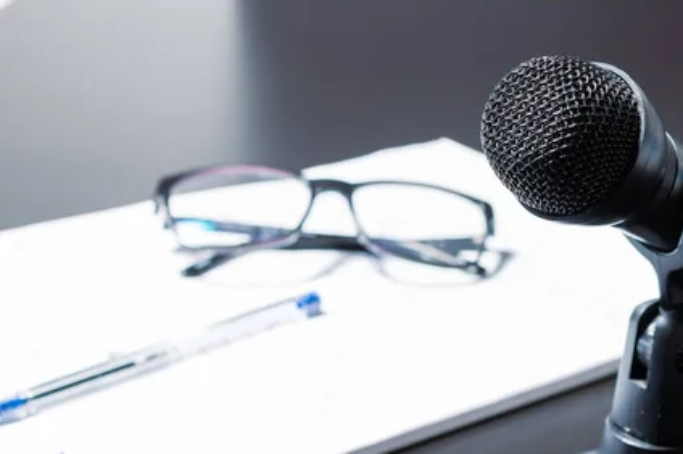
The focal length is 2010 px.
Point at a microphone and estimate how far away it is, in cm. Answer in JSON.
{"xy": [659, 371], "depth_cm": 57.6}
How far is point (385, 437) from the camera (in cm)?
64.6
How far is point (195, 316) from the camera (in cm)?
74.6
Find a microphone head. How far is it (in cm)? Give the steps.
Location: (561, 134)
Edges: (501, 181), (627, 82)
Apparent span = sqrt((627 - 501)^2 + (181 - 82)^2) = 160 px
Physical span ≈ 4.2 cm
Distance = focal length * physical span / apparent span = 2010 * 4.2 / 160 = 52.8 cm
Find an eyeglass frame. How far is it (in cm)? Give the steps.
Location: (297, 232)
Edges: (155, 210), (493, 232)
Apparent span = sqrt((493 - 155)^2 + (232 - 210)^2) = 339 px
Physical span ≈ 14.0 cm
Distance = focal length * physical span / apparent span = 2010 * 14.0 / 339 = 83.0 cm
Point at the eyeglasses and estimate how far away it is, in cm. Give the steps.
Location: (289, 205)
Edges: (157, 205), (492, 231)
Apparent span = sqrt((492 - 157)^2 + (231 - 205)^2) = 336 px
Physical span ≈ 14.5 cm
Distance = focal length * physical span / apparent span = 2010 * 14.5 / 336 = 86.7 cm
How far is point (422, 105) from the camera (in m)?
1.100
